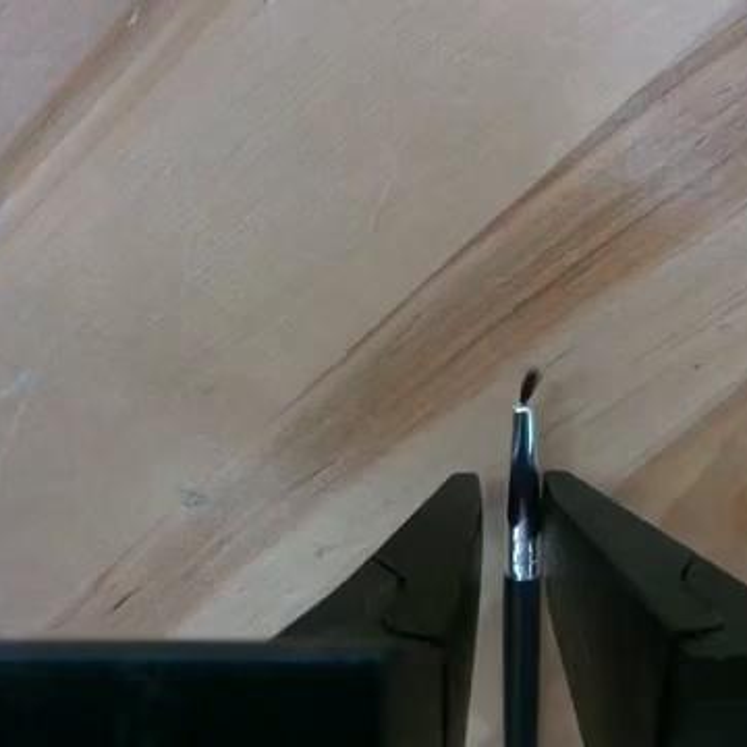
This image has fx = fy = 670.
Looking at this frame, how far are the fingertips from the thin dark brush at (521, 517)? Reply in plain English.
The straight-line distance between the gripper tips and the thin dark brush at (521, 517) is 0.4 cm.
